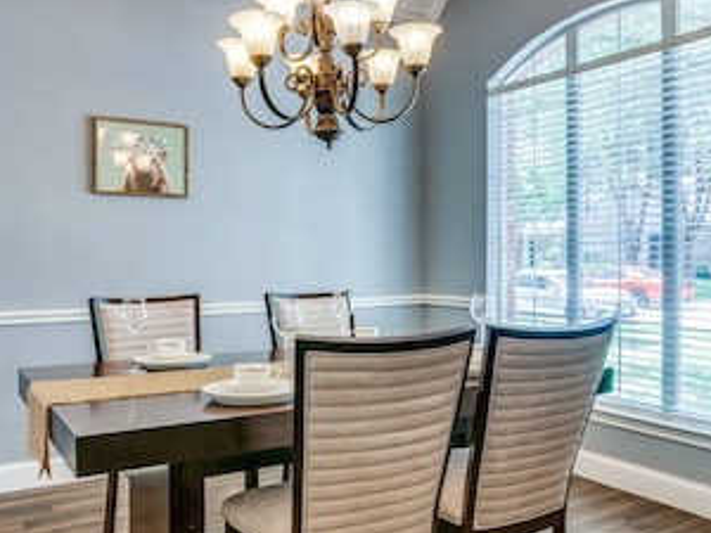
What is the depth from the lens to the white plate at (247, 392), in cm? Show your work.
Edges: (201, 392), (293, 392)
Real size parallel to the image plane ≈ 25.2 cm
Apparent size = 293 − 201 = 92 px
Focal length ≈ 720 px
Distance from the camera = focal length × real size ÷ apparent size = 720 × 25.2 ÷ 92 = 197.2 cm
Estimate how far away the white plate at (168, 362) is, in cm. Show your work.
Edges: (135, 363), (211, 359)
Real size parallel to the image plane ≈ 26.9 cm
Apparent size = √((211 − 135)² + (363 − 359)²) = 76 px
Distance from the camera = focal length × real size ÷ apparent size = 720 × 26.9 ÷ 76 = 254.8 cm
